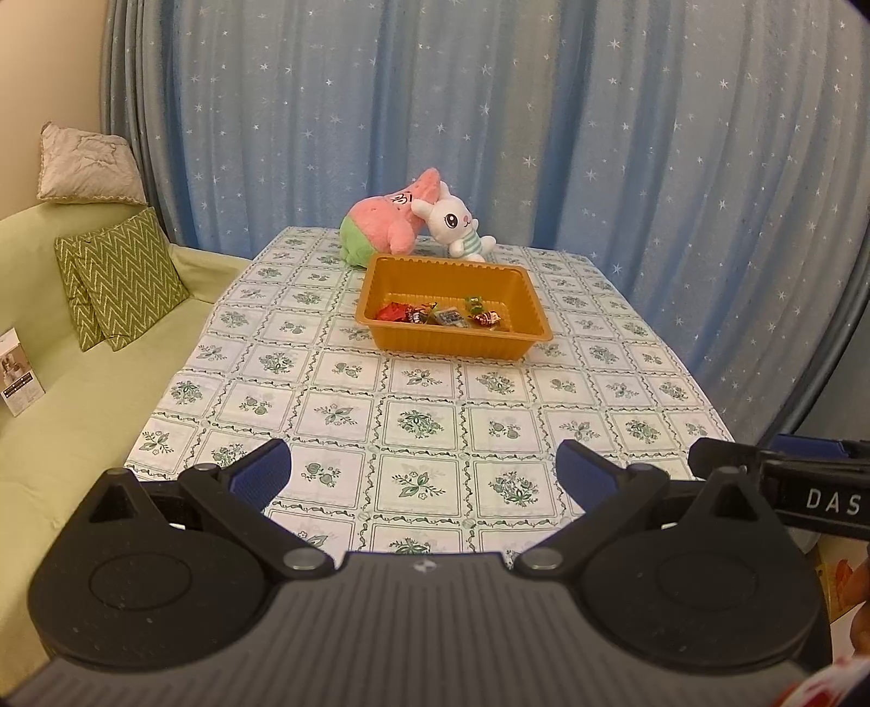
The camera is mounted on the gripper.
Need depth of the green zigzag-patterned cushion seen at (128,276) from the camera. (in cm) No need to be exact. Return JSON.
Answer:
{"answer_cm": 103}
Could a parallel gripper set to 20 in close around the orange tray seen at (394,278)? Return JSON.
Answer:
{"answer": true}
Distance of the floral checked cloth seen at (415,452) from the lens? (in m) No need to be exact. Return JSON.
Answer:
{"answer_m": 0.44}
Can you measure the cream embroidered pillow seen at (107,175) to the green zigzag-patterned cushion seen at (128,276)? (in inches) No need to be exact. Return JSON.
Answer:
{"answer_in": 15}
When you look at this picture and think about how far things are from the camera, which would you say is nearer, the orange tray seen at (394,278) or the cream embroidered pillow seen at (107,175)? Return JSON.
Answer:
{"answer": "orange tray"}
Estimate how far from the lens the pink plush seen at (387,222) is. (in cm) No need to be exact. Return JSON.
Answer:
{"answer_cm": 74}
